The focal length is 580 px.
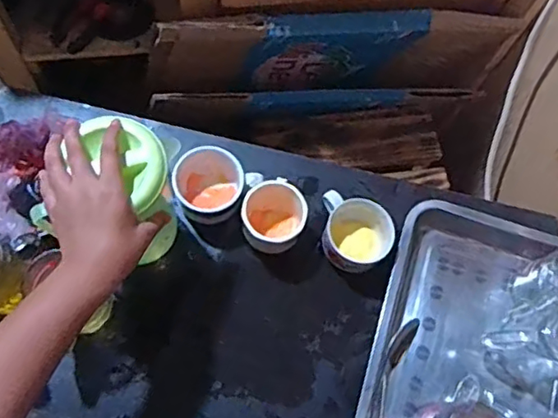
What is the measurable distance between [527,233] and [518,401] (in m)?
0.226

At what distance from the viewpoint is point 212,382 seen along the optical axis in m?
0.700

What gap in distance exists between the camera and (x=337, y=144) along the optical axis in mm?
978

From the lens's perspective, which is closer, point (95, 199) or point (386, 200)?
point (95, 199)

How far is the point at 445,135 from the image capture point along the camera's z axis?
109.9 cm

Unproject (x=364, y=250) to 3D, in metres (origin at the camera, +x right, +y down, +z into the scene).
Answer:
(0.108, 0.053, 0.742)

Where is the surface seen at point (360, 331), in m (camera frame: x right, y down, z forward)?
(0.102, 0.153, 0.732)

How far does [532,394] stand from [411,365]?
6.10 inches

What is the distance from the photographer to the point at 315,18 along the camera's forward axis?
0.797 m

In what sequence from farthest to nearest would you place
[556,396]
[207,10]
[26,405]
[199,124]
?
[199,124] > [207,10] > [556,396] > [26,405]

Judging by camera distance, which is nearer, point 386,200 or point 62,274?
point 62,274

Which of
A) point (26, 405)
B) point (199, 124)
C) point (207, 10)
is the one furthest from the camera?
point (199, 124)

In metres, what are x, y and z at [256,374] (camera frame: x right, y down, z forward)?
(-0.027, 0.202, 0.713)

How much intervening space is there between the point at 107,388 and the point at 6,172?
30.4 cm

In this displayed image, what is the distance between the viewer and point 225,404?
0.696 m

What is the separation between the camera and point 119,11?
909 mm

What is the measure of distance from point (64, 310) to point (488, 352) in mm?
517

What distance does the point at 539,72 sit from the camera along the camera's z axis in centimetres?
85.9

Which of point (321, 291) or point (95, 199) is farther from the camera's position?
point (321, 291)

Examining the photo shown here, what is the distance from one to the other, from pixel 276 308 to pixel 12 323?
0.336 m

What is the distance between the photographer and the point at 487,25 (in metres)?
0.936

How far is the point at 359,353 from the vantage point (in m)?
0.723

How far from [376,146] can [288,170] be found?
0.798ft
